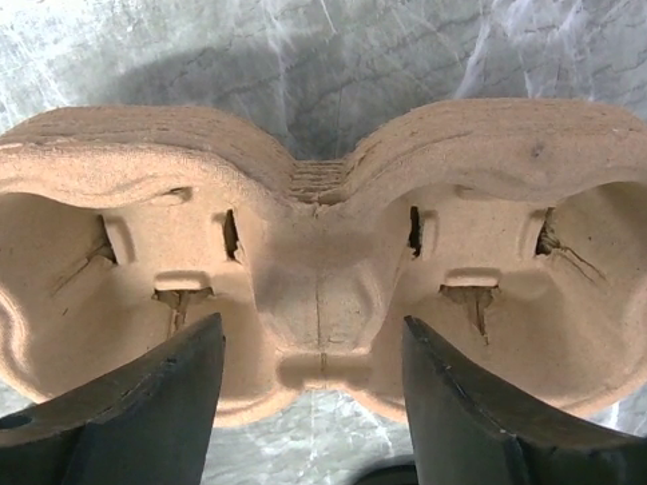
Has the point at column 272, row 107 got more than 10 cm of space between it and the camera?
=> yes
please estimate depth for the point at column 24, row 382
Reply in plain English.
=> The point at column 24, row 382 sits 17.1 cm from the camera.
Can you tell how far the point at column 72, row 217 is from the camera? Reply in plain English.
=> The distance between the lens and the point at column 72, row 217 is 16.5 cm.
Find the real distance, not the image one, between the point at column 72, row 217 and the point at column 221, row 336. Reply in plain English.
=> A string stretched from the point at column 72, row 217 to the point at column 221, row 336 would measure 6.3 cm.
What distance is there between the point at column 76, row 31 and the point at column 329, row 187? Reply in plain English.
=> The estimated distance from the point at column 329, row 187 to the point at column 76, row 31 is 10.8 cm.
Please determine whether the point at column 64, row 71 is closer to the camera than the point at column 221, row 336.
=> no
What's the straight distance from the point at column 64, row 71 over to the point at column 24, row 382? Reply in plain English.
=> The point at column 64, row 71 and the point at column 24, row 382 are 10.7 cm apart.
